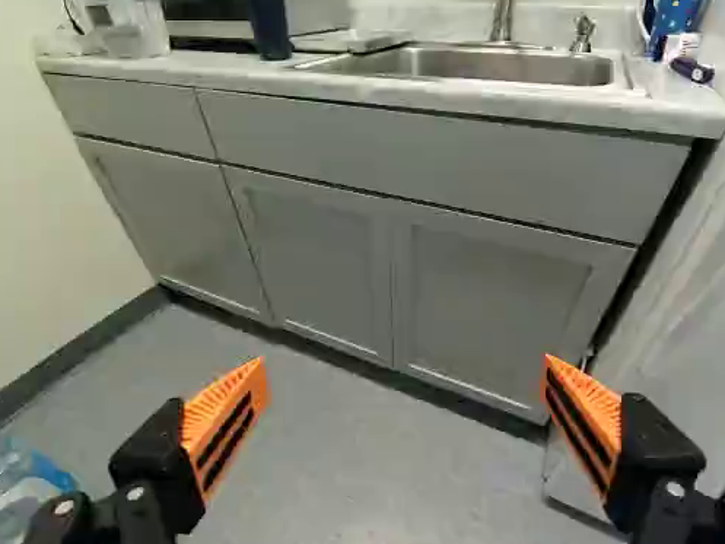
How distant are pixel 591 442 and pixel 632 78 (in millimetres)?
684

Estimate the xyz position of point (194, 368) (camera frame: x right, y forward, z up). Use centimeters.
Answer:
(-54.4, 119.0, -32.1)

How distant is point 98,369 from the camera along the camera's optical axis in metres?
1.225

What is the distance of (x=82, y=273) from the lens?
129.6 cm

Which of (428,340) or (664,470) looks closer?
(664,470)

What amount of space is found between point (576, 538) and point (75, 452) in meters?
1.292

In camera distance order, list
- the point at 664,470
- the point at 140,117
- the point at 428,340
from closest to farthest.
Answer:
the point at 664,470 → the point at 428,340 → the point at 140,117

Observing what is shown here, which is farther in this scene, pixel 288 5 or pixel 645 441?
pixel 288 5

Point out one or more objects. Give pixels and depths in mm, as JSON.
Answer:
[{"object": "counter", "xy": [431, 94], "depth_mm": 568}, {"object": "blue dotted mug", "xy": [681, 6], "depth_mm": 647}, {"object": "dark blue tumbler", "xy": [269, 9], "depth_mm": 770}]

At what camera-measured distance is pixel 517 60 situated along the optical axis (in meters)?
0.863

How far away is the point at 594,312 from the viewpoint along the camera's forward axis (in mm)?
590

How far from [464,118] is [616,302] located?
1.472 ft

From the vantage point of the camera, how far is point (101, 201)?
4.234ft

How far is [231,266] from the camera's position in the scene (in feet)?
3.638

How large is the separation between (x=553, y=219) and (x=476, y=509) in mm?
677

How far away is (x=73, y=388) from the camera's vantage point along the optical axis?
3.849 feet

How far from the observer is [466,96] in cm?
54.2

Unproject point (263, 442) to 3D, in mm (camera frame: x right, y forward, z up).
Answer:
(-266, 954, -467)
